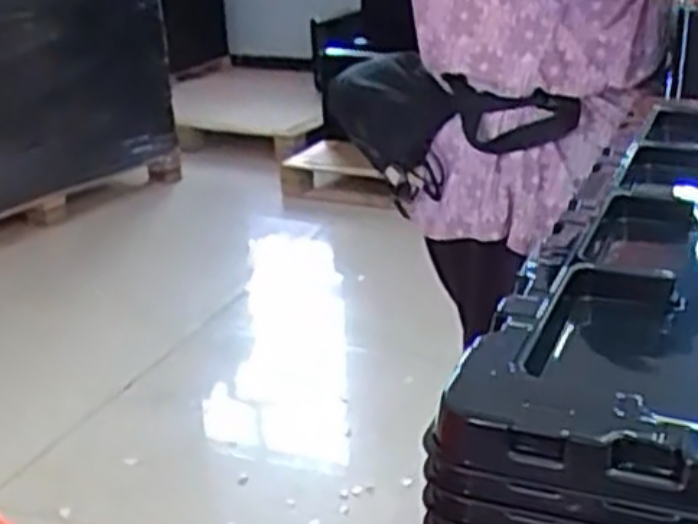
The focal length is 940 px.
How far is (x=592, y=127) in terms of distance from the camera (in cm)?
102.3

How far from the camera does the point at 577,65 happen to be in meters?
0.987

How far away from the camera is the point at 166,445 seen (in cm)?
213.5

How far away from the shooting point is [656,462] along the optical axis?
199 millimetres

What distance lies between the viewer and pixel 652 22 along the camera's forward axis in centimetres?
97.1

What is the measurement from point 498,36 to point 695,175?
1.915ft

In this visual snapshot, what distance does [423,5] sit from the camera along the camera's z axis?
1.062 meters

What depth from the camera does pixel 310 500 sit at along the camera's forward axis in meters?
1.932

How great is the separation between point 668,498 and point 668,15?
89.4cm

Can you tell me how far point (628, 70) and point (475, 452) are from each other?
881 mm

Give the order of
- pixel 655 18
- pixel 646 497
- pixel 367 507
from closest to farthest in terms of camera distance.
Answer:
pixel 646 497 < pixel 655 18 < pixel 367 507

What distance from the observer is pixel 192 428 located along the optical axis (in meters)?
2.220

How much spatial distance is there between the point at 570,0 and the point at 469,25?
4.29 inches

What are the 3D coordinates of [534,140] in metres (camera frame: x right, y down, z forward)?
(0.197, -0.129, 0.988)

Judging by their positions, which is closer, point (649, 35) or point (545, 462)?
point (545, 462)

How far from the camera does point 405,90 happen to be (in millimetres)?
1080

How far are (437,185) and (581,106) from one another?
18.6 cm

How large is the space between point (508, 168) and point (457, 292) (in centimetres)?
20.6

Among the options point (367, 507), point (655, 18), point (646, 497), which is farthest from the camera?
point (367, 507)

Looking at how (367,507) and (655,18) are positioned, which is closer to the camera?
(655,18)

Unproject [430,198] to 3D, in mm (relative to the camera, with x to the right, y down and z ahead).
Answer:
(95, -74, 1094)

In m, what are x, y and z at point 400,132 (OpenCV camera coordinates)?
(0.060, -0.150, 1.091)

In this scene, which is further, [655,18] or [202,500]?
[202,500]
